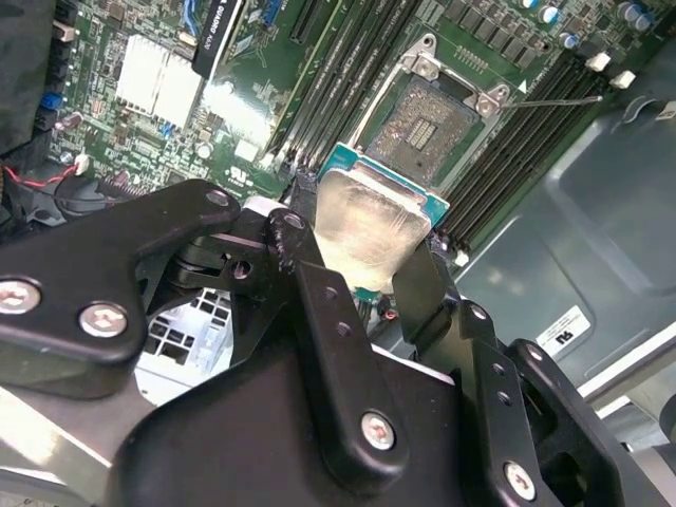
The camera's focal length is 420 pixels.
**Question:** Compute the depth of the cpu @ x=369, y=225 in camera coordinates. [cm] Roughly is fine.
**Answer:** 15 centimetres

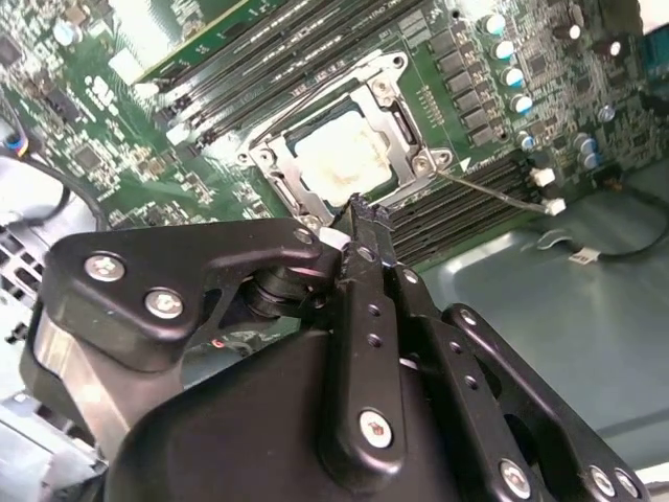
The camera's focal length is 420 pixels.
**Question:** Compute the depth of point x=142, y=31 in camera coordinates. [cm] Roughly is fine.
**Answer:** 19 centimetres

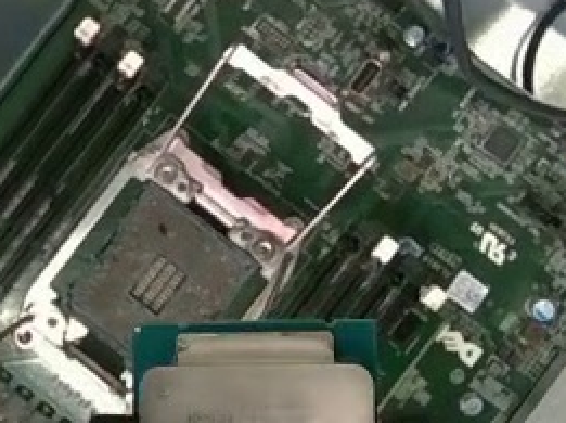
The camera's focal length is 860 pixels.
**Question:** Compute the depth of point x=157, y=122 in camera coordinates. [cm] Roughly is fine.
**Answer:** 33 centimetres

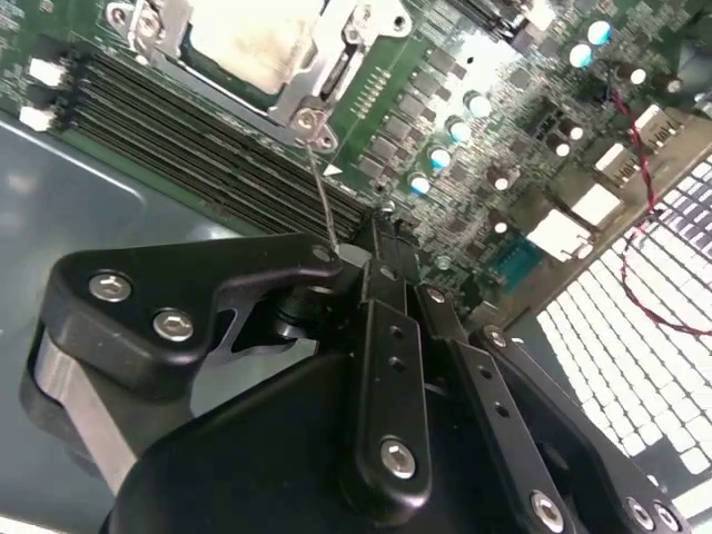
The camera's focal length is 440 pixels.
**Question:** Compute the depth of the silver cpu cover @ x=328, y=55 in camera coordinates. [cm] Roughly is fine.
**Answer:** 17 centimetres

